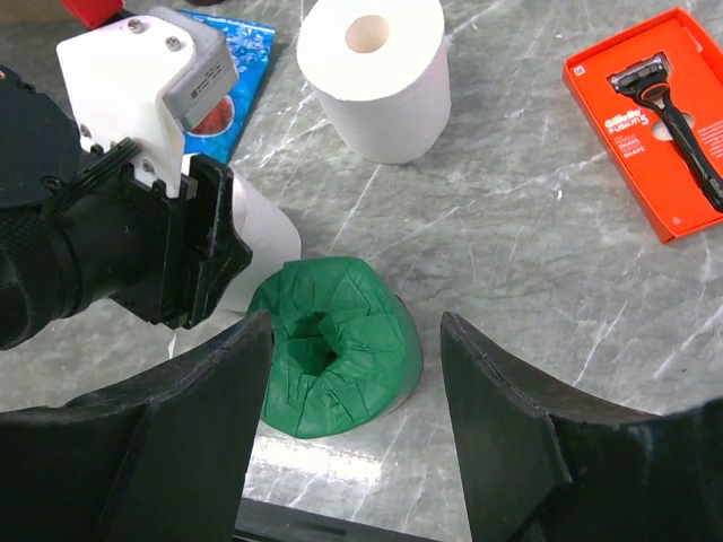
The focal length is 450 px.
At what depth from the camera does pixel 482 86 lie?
40.5 centimetres

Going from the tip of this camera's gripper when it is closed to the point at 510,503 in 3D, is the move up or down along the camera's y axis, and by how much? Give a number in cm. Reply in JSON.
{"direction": "down", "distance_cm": 2.1}

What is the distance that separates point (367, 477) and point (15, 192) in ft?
0.992

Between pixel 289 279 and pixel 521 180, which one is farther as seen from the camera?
pixel 521 180

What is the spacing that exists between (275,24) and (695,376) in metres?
0.508

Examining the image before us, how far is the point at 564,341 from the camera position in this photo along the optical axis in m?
0.341

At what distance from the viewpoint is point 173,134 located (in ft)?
0.627

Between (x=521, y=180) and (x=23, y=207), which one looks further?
(x=521, y=180)

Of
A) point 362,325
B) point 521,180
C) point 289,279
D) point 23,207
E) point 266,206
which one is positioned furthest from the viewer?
point 521,180

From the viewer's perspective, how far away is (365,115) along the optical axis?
335mm

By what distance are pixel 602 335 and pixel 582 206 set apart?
4.15 inches

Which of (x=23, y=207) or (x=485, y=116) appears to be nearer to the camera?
(x=23, y=207)

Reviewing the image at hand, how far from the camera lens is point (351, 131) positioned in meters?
0.369

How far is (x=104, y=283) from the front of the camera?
0.201m

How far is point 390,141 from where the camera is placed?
0.370 m

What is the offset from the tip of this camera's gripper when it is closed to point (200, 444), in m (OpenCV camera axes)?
(-0.029, 0.017, -0.060)

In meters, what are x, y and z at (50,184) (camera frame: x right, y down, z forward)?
(-0.125, -0.033, 0.172)

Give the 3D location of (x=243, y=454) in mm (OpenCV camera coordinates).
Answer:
(-34, 49, 117)

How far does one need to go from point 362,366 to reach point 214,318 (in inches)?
8.35

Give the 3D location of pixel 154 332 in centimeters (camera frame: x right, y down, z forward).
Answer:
(-21.0, 6.2, 42.9)

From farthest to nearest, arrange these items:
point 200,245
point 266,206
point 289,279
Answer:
point 266,206 → point 289,279 → point 200,245

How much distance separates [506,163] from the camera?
15.09 inches

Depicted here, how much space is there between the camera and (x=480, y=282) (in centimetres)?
36.6

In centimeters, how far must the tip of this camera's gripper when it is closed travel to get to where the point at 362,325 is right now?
11.5

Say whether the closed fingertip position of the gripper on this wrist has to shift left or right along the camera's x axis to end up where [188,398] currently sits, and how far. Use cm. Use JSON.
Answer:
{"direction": "left", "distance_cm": 2.9}

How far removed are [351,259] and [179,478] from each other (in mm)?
212

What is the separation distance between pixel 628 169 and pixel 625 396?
0.174 metres
